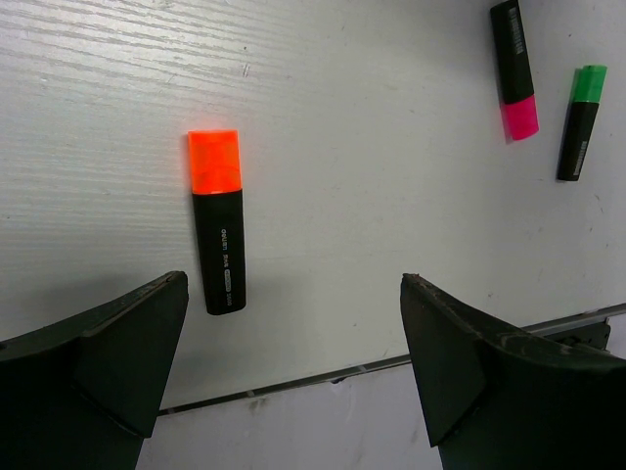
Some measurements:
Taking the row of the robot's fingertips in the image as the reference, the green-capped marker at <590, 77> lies above it.
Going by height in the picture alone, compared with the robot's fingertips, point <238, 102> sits higher.
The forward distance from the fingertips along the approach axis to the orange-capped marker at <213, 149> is 3 inches.
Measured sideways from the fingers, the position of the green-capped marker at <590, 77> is 10 inches to the right.
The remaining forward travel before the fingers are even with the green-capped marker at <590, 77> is 10 inches.
